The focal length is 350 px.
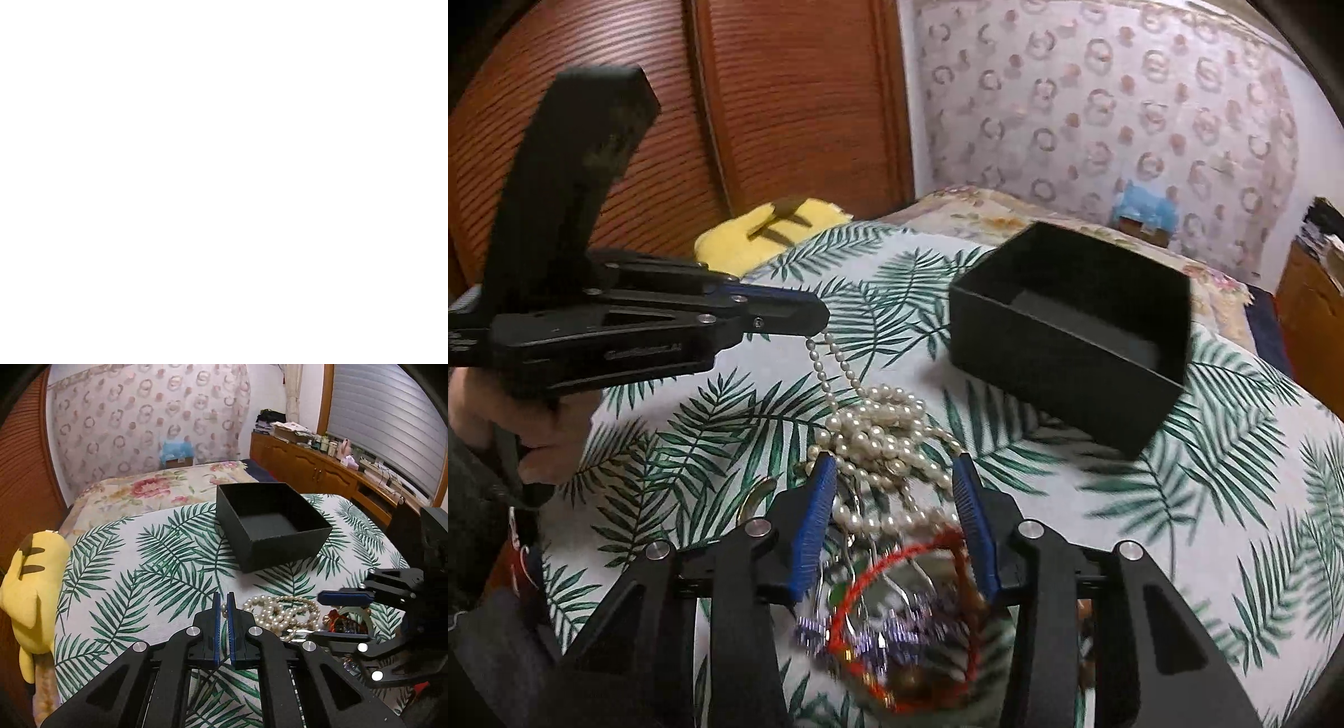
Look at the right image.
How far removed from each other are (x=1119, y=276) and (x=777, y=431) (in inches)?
9.93

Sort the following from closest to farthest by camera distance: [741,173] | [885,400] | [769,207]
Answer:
[885,400]
[769,207]
[741,173]

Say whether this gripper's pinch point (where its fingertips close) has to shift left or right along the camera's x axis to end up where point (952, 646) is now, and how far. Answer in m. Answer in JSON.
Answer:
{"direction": "right", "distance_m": 0.021}

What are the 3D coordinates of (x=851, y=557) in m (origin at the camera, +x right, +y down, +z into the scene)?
(-0.018, 0.077, 0.133)

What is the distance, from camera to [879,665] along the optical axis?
87mm

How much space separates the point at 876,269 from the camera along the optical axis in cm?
30.9

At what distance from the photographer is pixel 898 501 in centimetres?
15.1

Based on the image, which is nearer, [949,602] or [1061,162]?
[949,602]

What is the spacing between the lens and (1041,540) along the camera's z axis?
7.0cm

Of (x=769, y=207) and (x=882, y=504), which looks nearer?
(x=882, y=504)

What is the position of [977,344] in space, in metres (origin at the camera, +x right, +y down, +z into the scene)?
(0.045, -0.018, 0.182)

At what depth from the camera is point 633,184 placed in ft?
1.695

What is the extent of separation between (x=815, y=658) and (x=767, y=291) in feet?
0.532

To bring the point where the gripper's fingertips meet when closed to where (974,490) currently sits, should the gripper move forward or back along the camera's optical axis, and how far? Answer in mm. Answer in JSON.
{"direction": "back", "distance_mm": 33}

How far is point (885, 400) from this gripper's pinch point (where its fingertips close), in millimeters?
58

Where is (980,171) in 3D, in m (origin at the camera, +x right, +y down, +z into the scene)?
(0.541, -1.277, 1.819)

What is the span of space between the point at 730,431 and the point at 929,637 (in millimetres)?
158

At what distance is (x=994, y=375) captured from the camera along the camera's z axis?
0.188m

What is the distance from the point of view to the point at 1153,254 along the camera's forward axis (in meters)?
0.899

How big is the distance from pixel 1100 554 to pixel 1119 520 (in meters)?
0.082

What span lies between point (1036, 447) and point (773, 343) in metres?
0.193

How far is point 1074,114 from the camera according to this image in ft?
4.112

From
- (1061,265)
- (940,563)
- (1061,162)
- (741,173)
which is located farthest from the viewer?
(1061,162)

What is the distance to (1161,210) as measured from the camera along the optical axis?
124.5 centimetres

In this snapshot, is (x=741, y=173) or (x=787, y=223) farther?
(x=741, y=173)

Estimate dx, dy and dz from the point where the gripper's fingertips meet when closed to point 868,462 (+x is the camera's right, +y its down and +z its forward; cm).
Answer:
(-1.3, 0.3, 2.7)

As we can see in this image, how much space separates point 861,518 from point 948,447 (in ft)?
0.186
